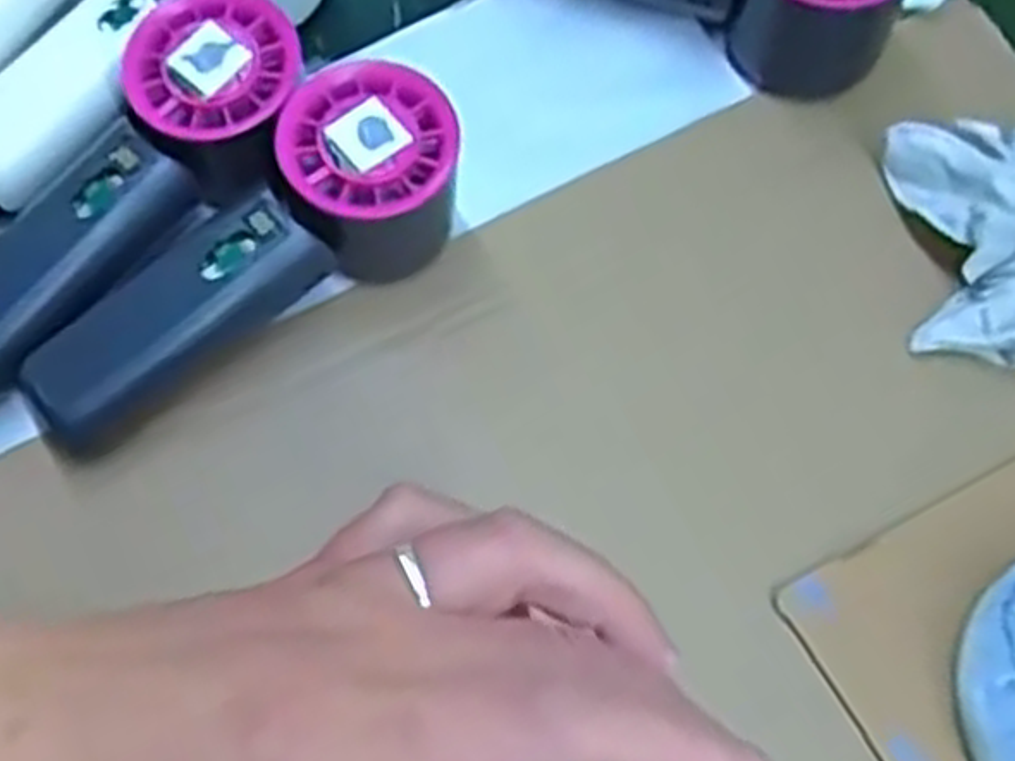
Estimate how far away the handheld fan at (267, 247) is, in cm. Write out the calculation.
Edge pixels: (436, 84), (68, 455)
Real span ≈ 16.9 cm
Apparent span = √((436 − 68)² + (455 − 84)²) = 523 px
Focal length ≈ 1220 px
Distance = focal length × real span ÷ apparent span = 1220 × 16.9 ÷ 523 = 39.4 cm
